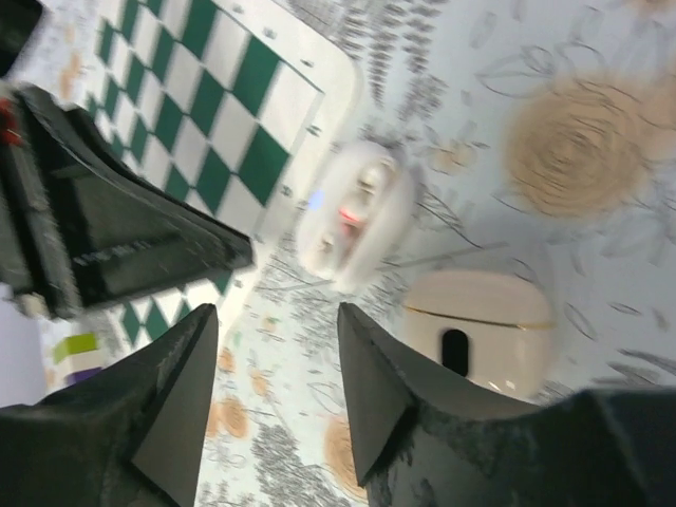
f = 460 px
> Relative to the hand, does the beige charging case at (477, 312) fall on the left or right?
right
